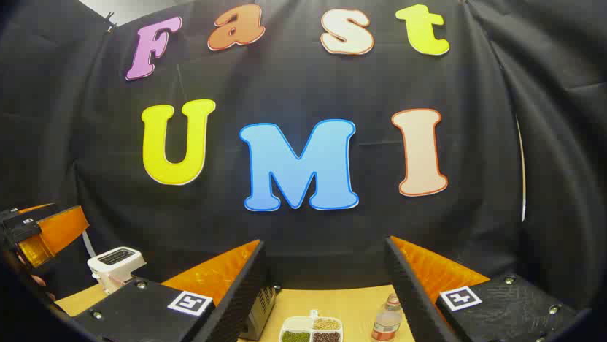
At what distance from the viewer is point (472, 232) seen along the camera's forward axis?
62.9 centimetres

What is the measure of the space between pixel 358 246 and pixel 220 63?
0.821m

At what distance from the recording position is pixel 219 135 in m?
0.695

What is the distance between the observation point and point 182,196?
2.333ft

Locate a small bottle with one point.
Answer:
(387, 321)

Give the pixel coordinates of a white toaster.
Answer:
(115, 264)

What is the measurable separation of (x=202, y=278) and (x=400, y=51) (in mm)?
834

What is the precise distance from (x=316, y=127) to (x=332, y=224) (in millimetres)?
332

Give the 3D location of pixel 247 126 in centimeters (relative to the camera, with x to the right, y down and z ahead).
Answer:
(-17.2, -14.9, 68.7)

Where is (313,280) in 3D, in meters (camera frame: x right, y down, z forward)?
(0.026, 0.425, 0.712)

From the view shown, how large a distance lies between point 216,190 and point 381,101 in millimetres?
604

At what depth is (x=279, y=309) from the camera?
610 millimetres

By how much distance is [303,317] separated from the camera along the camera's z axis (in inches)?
21.44

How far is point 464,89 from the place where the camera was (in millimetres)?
616

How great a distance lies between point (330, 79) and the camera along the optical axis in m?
0.661

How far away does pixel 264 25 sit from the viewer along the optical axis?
2.198 feet
